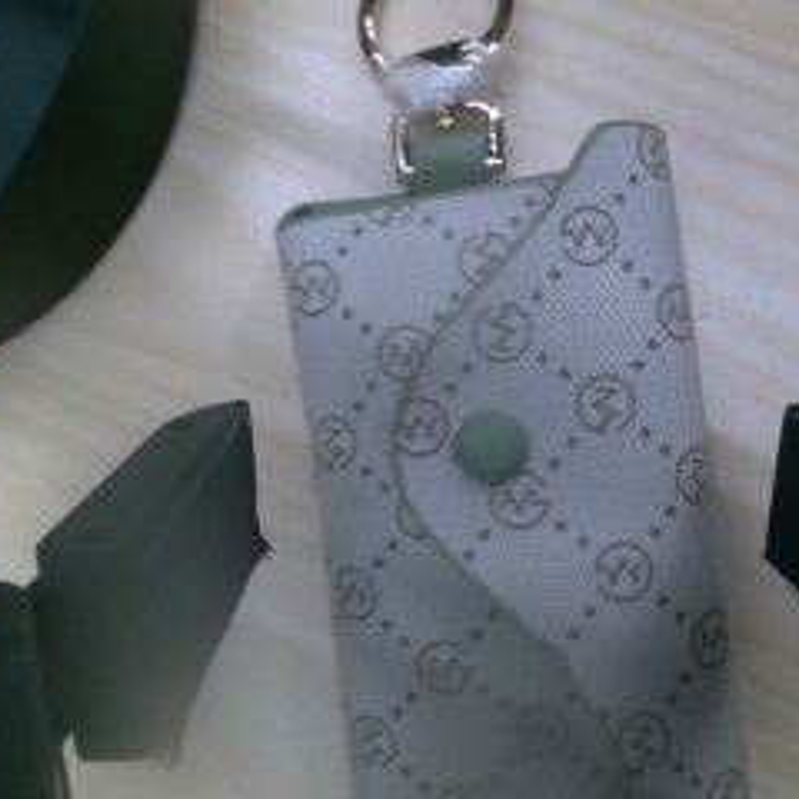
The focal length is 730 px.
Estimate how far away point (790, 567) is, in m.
0.09
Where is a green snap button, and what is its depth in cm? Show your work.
Position in the image: (491, 441)
Endpoints: (466, 473), (518, 421)
Span in the image = √((518 - 466)² + (473 - 421)²) = 74 px
Real span ≈ 1.0 cm
Distance from the camera = focal length × real span / span in the image = 730 × 1.0 / 74 = 9.9 cm
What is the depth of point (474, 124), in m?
0.12
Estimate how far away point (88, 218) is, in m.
0.12
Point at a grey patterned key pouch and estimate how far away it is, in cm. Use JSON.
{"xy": [491, 294], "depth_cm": 10.3}
